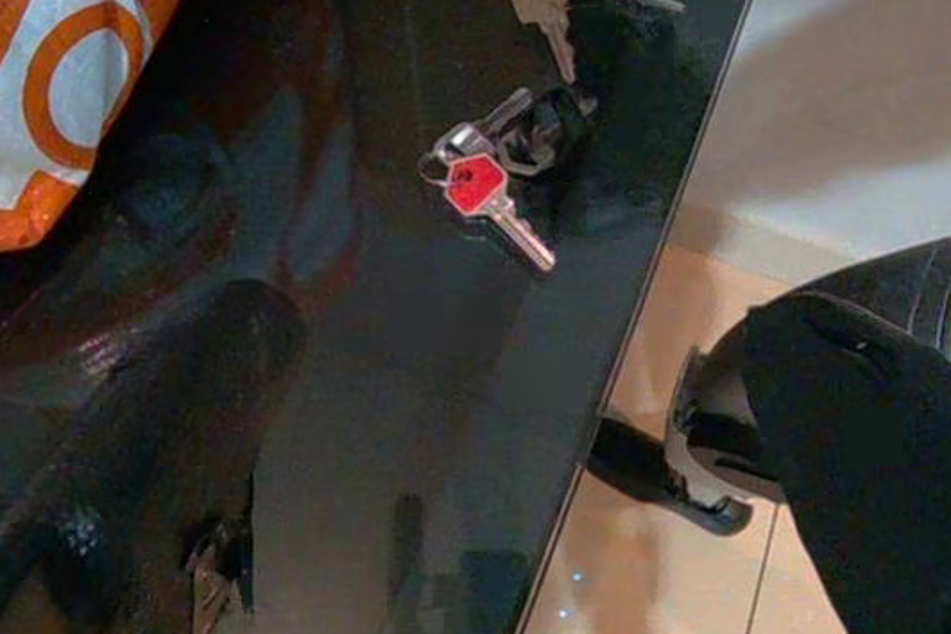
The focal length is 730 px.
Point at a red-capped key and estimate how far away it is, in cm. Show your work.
Position in the image: (477, 179)
Endpoints: (452, 161), (553, 262)
Size in pixels = √((553 − 452)² + (262 − 161)²) = 143 px
Real size ≈ 5.3 cm
Depth = focal length × real size / size in pixels = 730 × 5.3 / 143 = 27.1 cm
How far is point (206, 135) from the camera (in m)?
0.29
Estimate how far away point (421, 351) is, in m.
0.26
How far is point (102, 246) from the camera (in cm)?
27.0
